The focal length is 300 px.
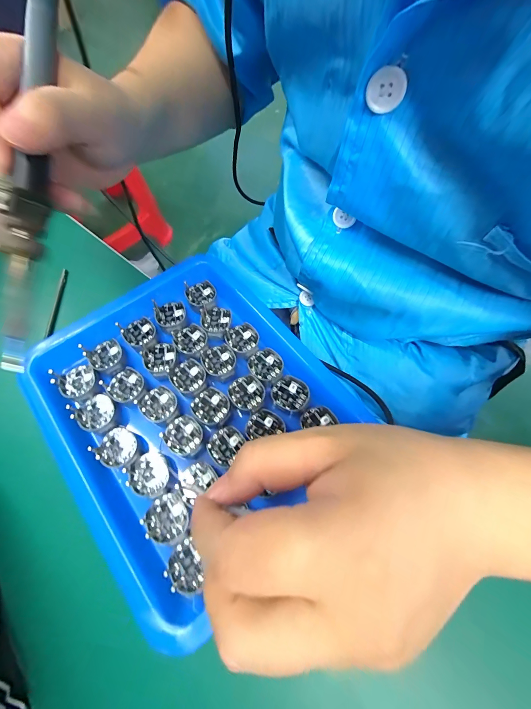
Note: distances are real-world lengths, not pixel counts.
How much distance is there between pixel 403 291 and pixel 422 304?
0.061 feet

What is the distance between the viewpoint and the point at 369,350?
302 mm

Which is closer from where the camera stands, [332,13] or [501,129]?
[501,129]

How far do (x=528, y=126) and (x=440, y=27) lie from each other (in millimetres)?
56

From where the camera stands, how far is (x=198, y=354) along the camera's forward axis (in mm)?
236

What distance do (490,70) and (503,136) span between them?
0.03 metres

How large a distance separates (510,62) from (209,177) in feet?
4.00

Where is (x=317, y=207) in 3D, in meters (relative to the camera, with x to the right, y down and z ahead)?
(0.047, -0.131, 0.269)

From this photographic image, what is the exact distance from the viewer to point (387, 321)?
0.872 ft

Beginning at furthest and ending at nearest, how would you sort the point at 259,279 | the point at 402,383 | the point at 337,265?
1. the point at 259,279
2. the point at 402,383
3. the point at 337,265

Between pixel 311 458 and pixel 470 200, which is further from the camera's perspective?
pixel 470 200

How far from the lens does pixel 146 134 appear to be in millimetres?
243

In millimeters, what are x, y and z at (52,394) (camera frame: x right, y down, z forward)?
(-152, 28, 216)

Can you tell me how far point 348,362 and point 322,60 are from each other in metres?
0.24

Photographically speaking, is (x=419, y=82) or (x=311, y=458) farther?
(x=419, y=82)

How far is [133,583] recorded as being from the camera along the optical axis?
0.17m

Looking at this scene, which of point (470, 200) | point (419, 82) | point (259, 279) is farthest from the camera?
point (259, 279)

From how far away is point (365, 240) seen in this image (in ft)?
0.83

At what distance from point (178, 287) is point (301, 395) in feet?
0.46

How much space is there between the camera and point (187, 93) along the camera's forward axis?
28.0 centimetres

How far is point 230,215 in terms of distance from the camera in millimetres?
1217

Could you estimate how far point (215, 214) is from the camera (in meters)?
1.20

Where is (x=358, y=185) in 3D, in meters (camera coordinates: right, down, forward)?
(0.062, -0.113, 0.202)
